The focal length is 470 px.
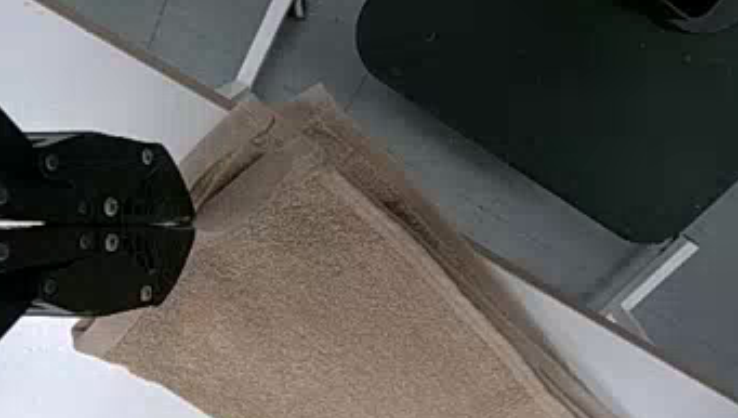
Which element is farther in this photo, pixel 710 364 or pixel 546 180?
pixel 710 364

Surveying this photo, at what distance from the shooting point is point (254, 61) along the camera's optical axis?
906 mm

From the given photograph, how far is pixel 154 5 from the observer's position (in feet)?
3.117

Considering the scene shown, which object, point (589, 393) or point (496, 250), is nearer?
point (589, 393)

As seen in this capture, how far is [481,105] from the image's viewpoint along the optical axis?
0.682 m

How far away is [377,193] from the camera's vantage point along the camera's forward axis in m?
0.227

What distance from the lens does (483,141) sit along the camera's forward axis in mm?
704

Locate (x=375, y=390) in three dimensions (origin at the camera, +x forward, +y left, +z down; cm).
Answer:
(27.5, -0.4, 10.7)

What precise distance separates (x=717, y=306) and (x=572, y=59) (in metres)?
0.917

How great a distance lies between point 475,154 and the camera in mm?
1050

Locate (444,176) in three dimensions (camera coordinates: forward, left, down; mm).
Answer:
(1072, -170, -73)

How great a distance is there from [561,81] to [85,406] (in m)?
0.659

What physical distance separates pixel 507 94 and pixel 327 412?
1.748 feet

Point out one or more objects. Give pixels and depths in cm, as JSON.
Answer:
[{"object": "brown towel", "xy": [319, 289], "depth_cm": 25.0}, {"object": "white desk", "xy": [48, 408], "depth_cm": 30.2}]

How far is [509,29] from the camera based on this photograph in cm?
64.2

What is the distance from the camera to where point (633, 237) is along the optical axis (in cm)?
75.8

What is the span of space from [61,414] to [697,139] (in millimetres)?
815

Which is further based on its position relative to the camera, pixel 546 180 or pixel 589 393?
pixel 546 180
